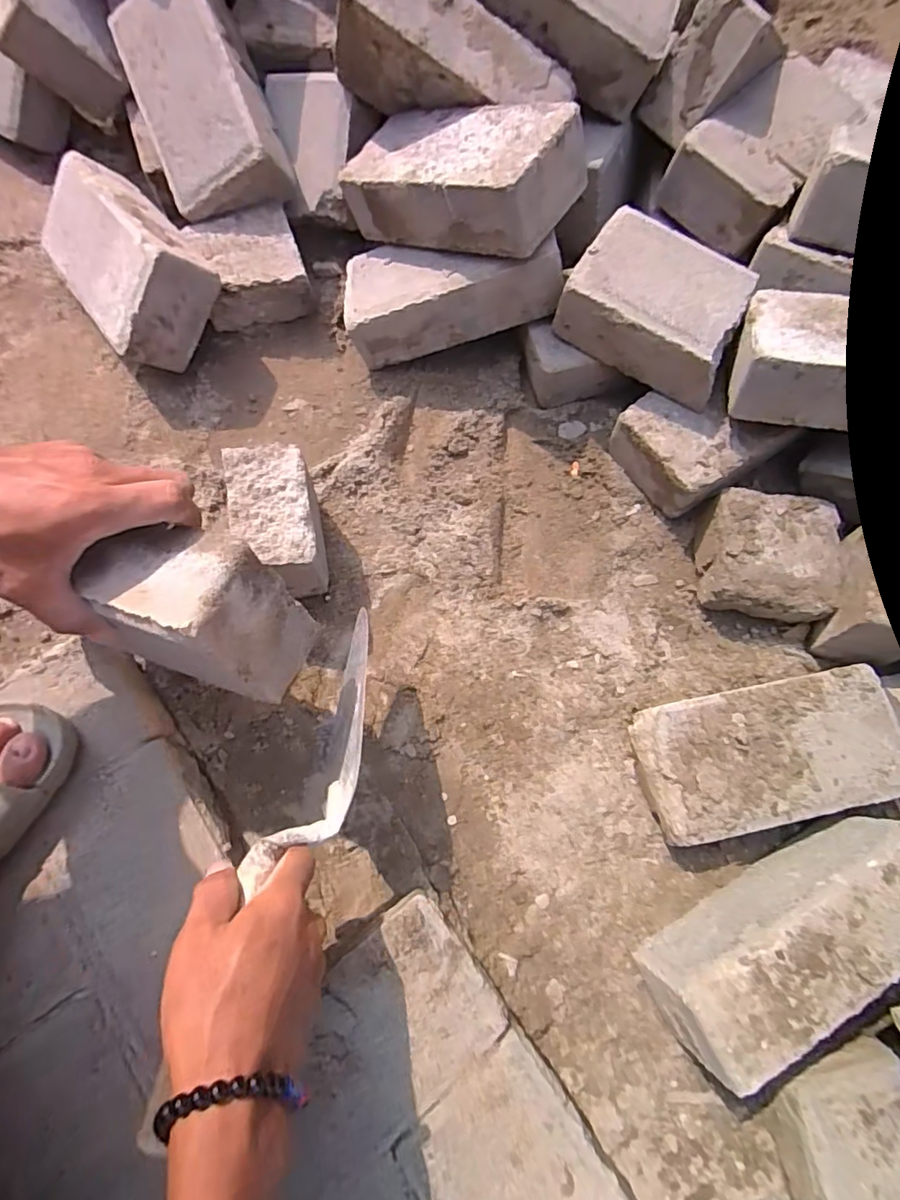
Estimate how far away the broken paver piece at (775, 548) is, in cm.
52.5
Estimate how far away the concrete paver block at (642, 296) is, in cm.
51.3
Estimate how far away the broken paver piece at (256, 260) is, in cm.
58.1
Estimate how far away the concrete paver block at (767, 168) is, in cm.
55.5
